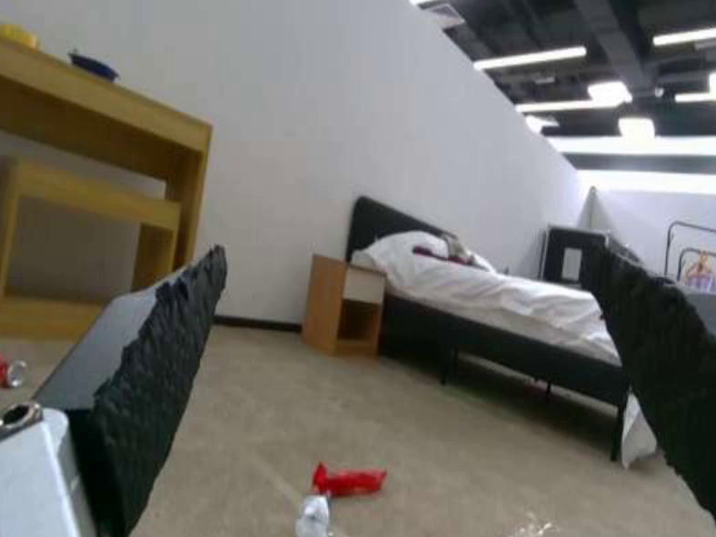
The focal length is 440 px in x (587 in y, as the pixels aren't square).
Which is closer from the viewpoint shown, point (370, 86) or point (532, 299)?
point (532, 299)

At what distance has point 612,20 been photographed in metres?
5.520

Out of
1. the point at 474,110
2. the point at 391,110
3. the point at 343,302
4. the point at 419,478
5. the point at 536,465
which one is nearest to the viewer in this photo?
the point at 419,478

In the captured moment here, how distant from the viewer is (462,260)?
3.240 meters

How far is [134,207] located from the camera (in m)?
1.909

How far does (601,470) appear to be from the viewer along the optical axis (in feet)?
6.001

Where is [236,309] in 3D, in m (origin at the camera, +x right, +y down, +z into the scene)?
(-0.755, 0.191, 2.803)

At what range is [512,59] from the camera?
6982mm

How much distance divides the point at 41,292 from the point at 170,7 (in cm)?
124.2

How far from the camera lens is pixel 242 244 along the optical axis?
279.4 centimetres

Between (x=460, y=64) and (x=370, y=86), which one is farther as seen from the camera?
(x=460, y=64)

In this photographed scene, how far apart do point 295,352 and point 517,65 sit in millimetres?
6270

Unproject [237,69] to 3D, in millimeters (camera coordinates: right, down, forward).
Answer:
(-712, -887, 2652)

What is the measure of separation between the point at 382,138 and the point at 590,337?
1971mm

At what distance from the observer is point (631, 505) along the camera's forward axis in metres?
1.539

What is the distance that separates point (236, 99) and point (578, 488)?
7.562ft

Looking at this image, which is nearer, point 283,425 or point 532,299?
point 283,425

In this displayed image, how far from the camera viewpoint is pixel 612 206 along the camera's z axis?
6058 mm

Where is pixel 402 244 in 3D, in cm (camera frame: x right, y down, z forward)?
(31.2, -12.6, 312.5)

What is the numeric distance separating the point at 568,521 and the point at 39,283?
7.539 feet

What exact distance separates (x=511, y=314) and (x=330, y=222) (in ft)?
4.603

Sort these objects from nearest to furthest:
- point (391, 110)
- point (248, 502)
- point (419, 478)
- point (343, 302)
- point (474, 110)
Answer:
point (248, 502), point (419, 478), point (343, 302), point (391, 110), point (474, 110)

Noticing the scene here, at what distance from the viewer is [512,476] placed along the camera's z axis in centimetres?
153.8
